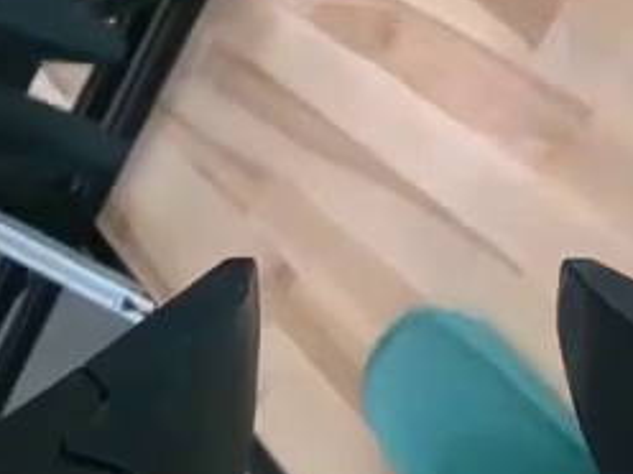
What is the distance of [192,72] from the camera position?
0.629 meters

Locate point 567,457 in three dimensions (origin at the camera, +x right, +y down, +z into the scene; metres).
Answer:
(0.109, 0.095, 0.367)

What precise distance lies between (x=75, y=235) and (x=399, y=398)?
35.3 centimetres

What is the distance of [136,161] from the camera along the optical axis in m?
0.661

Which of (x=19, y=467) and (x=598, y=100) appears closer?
(x=19, y=467)

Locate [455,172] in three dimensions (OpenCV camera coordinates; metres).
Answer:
(0.077, -0.037, 0.454)

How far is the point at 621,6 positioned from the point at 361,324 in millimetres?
225

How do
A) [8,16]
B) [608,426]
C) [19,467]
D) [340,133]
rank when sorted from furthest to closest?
1. [340,133]
2. [8,16]
3. [608,426]
4. [19,467]

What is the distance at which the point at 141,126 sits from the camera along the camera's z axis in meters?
0.662

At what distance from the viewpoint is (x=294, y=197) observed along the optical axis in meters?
0.538

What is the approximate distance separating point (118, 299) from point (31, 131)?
395 millimetres

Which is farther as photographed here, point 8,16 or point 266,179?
point 266,179

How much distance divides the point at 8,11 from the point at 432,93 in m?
0.305

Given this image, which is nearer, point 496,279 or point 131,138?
point 496,279

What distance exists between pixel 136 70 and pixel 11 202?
0.451ft

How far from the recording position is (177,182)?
621mm

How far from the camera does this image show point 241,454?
0.313ft

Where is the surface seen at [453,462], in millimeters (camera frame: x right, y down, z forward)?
(65, 106, 405)

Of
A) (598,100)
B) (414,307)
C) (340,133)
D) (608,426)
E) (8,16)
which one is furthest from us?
(340,133)

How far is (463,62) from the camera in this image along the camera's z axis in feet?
1.511

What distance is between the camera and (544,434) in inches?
14.81

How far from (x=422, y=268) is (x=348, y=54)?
0.151 m

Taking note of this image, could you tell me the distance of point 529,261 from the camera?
16.43 inches
